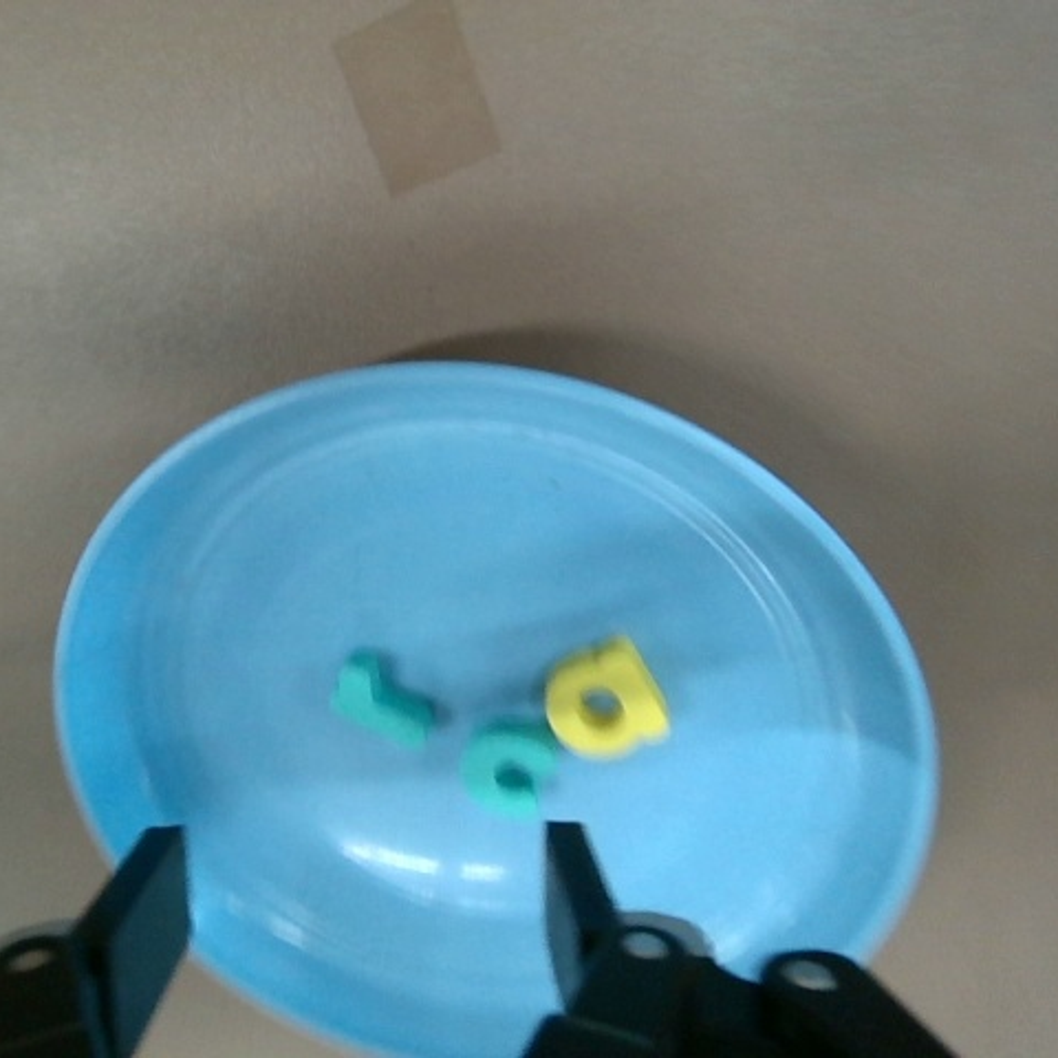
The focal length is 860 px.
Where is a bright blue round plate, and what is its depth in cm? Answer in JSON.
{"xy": [770, 552], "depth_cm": 17.2}
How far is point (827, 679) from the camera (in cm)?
18.1
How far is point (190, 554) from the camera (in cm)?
19.7
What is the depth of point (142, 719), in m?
0.21
